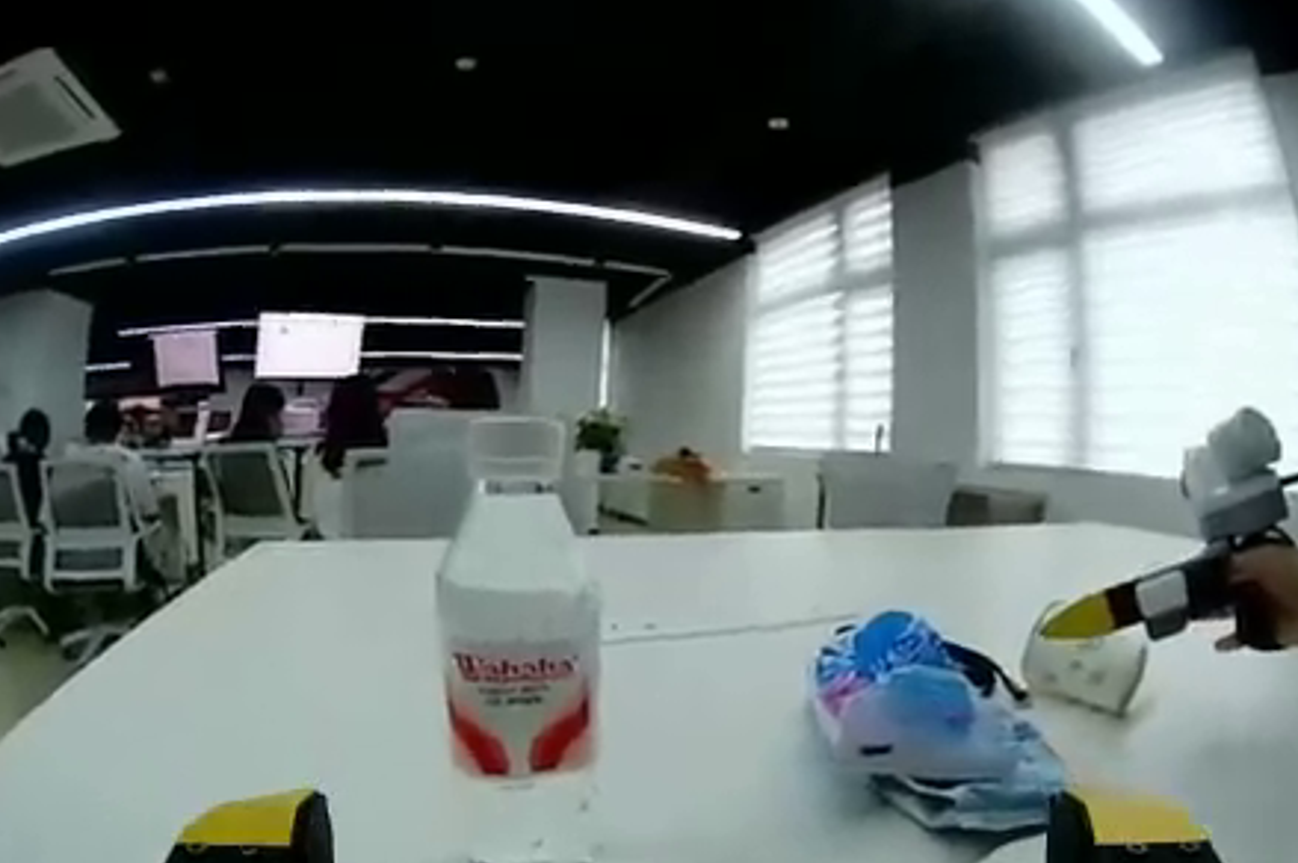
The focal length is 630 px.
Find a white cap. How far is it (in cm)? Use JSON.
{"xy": [510, 447], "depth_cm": 18.5}
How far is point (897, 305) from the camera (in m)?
3.523
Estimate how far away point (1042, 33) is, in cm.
209.5
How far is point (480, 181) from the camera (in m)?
4.169
